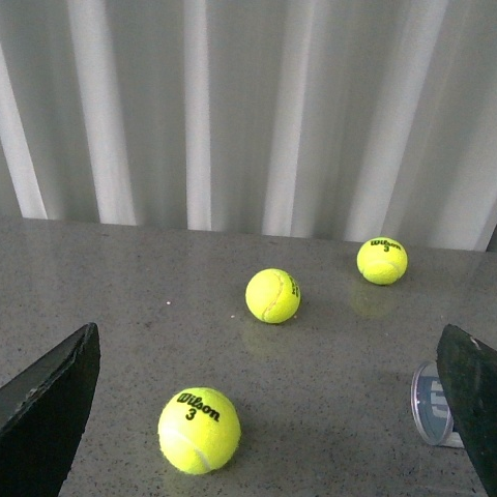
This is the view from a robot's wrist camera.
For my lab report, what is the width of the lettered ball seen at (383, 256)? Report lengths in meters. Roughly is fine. about 0.07 m
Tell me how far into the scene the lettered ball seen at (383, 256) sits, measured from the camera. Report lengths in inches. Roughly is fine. about 22 in
